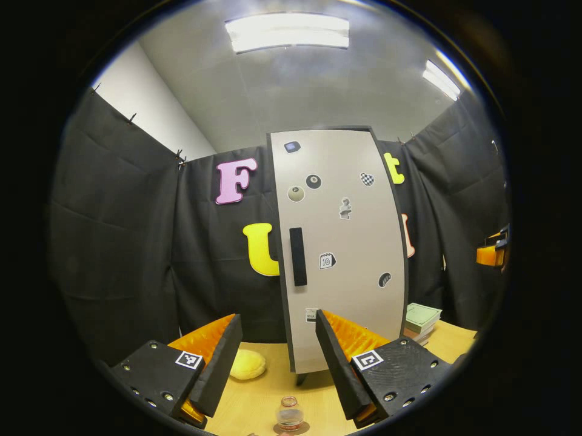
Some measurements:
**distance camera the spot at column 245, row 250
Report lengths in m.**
1.006 meters.

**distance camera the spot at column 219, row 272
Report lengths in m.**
0.982 meters.

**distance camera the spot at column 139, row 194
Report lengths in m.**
0.930 meters.

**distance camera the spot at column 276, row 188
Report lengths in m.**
0.587 meters.

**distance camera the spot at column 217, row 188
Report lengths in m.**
1.188 meters.

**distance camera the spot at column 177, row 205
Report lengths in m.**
1.214 meters.

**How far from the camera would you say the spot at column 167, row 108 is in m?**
1.866 meters.

